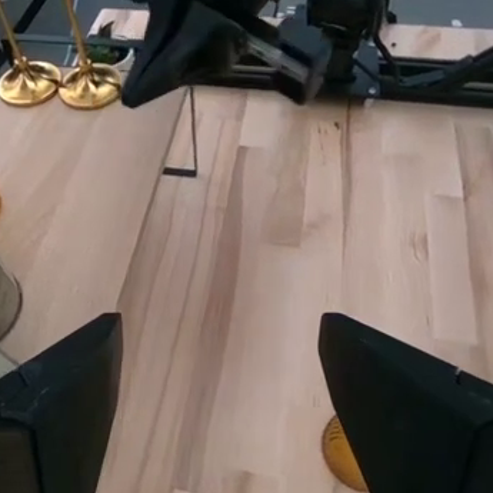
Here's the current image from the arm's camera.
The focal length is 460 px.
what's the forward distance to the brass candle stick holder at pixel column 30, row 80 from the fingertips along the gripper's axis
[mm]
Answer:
Close to 410 mm.
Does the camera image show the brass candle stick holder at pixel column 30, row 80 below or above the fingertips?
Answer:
In the camera image, the brass candle stick holder at pixel column 30, row 80 is above the fingertips.
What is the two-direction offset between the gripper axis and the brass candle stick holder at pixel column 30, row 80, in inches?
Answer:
Move the gripper 6.6 in to the left and 2.6 in up.
